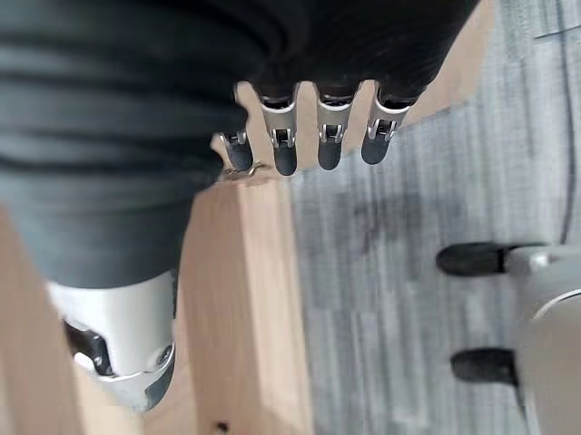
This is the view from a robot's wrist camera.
- What is the Euclidean distance between the spot at pixel (67,309) and the spot at pixel (387,331) in centimetres? No need to be exact. Format: JSON
- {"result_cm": 67}
- The spot at pixel (312,276) or the spot at pixel (479,109), which one's closer? Format: JSON
- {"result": "spot at pixel (479,109)"}
- camera to the spot at pixel (394,49) distance pls
Answer in centimetres. No need to be exact. Format: JSON
- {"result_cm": 7}
- Camera-to-spot at pixel (387,331) range in centimetres? No need to be exact. Format: JSON
- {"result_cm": 63}
- Judging from the image, how far is the spot at pixel (479,109) from the spot at pixel (394,183) in centimetres? No need to be exact. Format: JSON
- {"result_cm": 19}
- What's the straight distance from the spot at pixel (394,49) over to the spot at pixel (312,276) in centimetres? No need to be exact. Format: JSON
- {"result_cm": 65}
- Find which of the spot at pixel (67,309) and the spot at pixel (385,79) lies farther from the camera. Format: JSON
- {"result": "spot at pixel (385,79)"}
